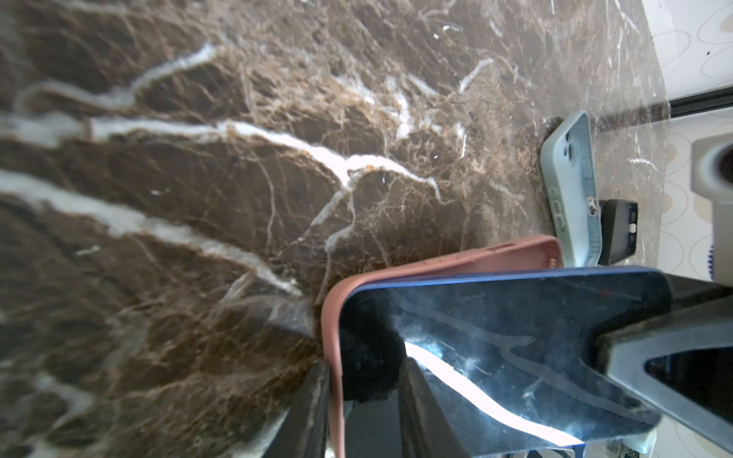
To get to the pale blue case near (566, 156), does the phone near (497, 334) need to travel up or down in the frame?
up
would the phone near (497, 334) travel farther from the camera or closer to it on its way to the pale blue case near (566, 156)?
farther
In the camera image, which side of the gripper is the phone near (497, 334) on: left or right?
right
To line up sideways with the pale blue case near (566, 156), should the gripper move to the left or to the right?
right
